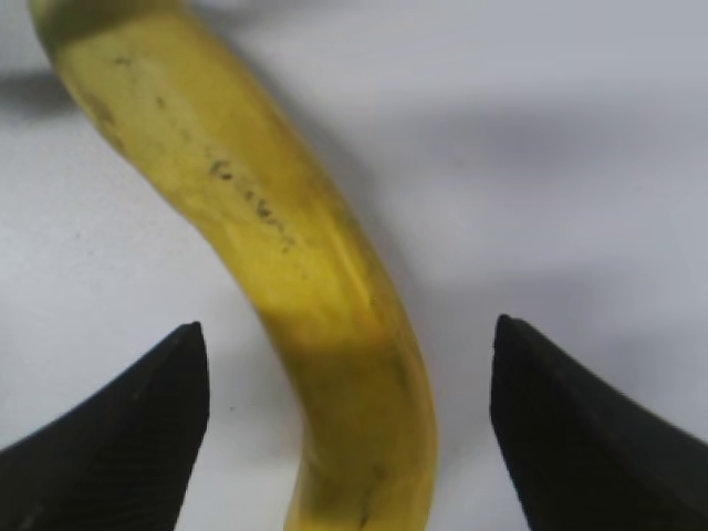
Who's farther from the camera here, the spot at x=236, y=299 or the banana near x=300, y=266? The spot at x=236, y=299.
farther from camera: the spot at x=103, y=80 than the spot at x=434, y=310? No.
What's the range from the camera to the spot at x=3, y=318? 149 millimeters.
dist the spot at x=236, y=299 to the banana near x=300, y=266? 44 millimeters.
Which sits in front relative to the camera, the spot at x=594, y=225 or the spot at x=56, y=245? The spot at x=56, y=245.
